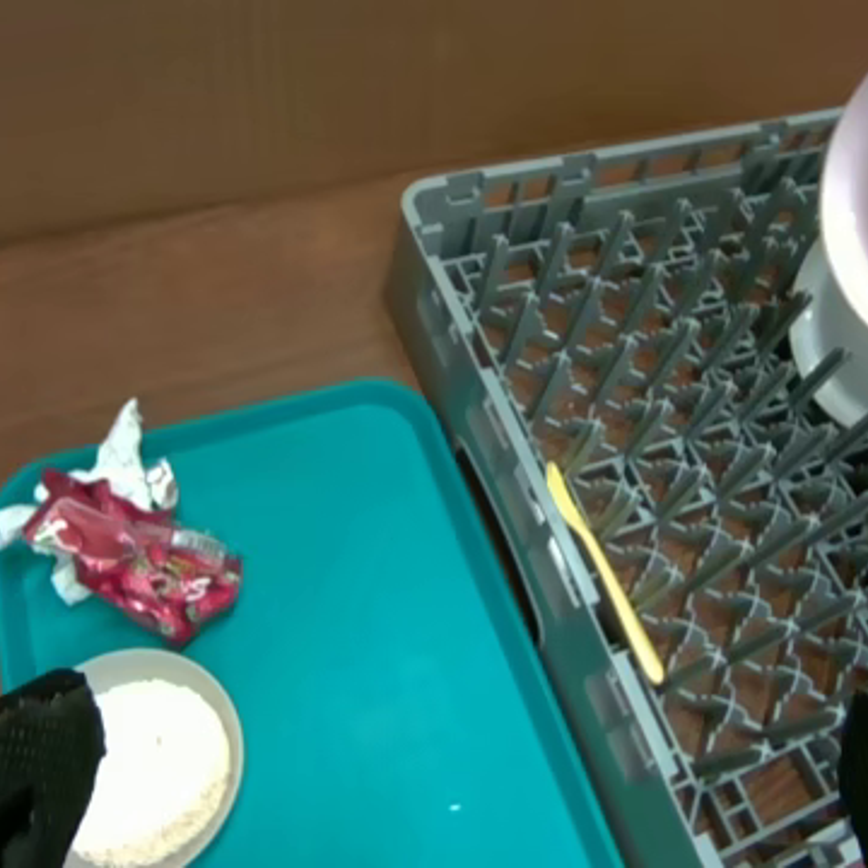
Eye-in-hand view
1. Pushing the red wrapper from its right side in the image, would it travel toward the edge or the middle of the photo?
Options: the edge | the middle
the edge
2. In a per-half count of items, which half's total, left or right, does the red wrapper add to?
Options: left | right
left
